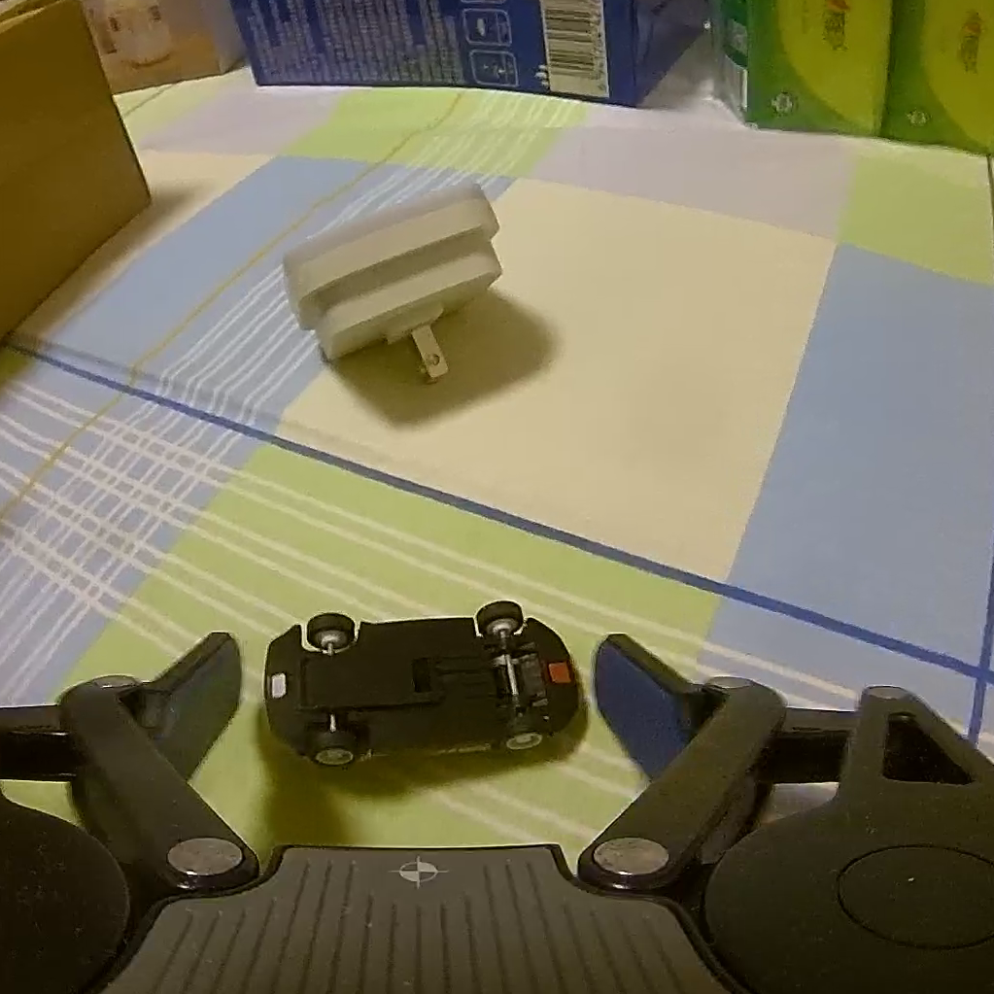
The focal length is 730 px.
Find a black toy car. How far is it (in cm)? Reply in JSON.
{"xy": [492, 680], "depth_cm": 15.0}
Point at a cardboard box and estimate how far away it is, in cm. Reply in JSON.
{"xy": [589, 17], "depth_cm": 31.5}
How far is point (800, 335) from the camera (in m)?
0.22
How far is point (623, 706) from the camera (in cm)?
11.9
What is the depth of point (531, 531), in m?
0.19
